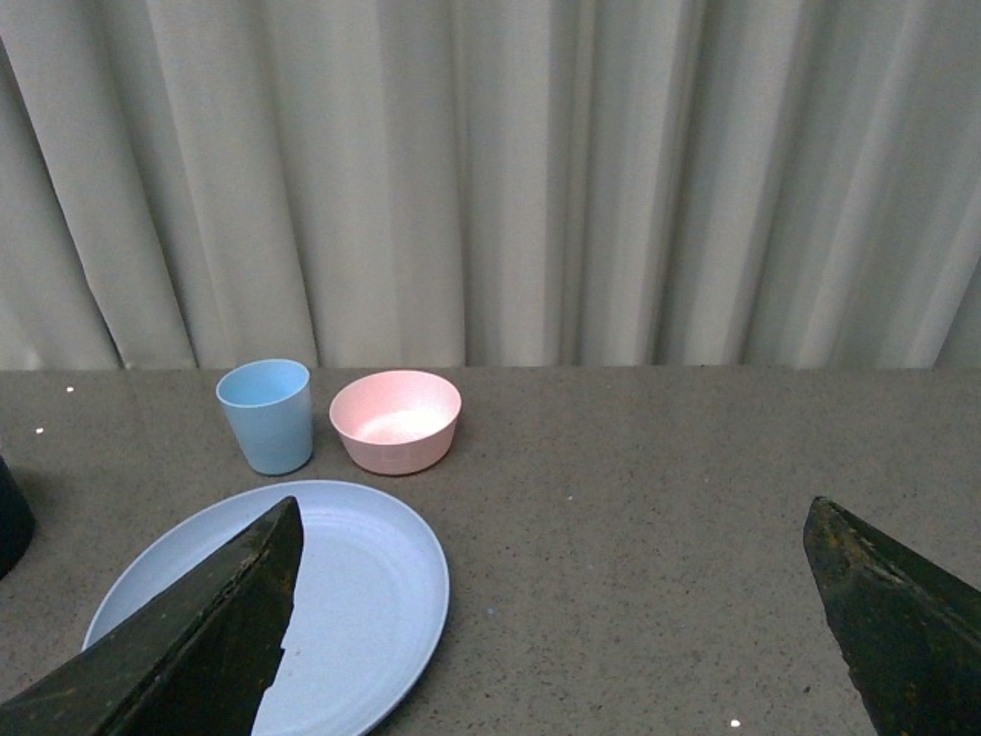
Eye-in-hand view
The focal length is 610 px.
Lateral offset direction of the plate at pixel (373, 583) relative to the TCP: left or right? left
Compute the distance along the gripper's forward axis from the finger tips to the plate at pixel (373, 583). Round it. about 0.22 metres
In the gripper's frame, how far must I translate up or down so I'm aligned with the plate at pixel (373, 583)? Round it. 0.27 metres down
